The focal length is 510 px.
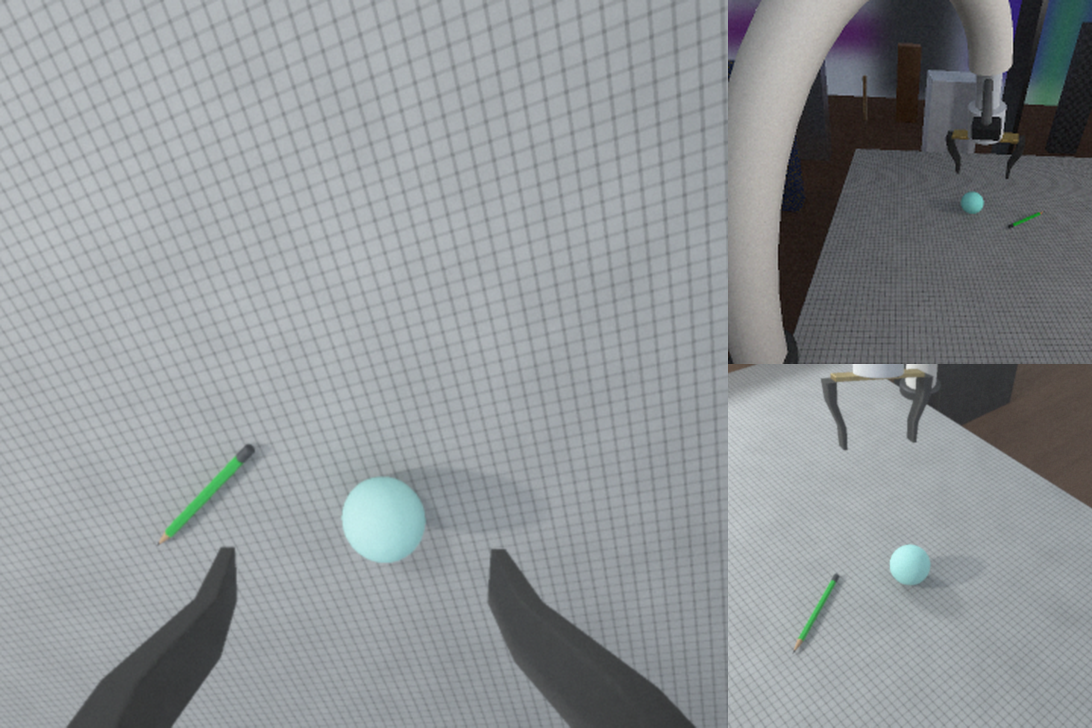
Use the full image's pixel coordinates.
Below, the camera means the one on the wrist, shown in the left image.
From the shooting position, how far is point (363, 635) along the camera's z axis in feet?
1.482

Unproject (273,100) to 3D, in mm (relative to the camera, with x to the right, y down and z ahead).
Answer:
(-48, -139, 263)

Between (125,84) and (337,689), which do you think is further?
(337,689)

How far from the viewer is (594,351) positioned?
1.057 feet

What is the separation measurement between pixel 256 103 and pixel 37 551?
1.363ft

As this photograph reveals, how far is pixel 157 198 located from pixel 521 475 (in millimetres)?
301

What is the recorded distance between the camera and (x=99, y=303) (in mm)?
318

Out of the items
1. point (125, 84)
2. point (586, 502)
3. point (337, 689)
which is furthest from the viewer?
point (337, 689)

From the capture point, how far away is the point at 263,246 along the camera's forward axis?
298mm

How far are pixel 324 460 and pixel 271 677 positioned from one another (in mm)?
271

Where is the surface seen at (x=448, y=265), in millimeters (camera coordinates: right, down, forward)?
(48, -57, 301)

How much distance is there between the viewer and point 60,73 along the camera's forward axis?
0.849 feet

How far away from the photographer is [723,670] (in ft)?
1.470

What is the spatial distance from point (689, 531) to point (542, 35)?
0.339 metres

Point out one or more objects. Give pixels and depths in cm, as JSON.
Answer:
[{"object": "pencil", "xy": [208, 491], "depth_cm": 37.5}, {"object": "ball", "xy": [383, 519], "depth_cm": 32.5}]

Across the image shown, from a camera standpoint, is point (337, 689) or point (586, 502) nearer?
point (586, 502)

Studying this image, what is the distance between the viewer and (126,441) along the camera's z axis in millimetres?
367

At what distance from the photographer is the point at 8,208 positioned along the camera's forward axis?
0.956ft
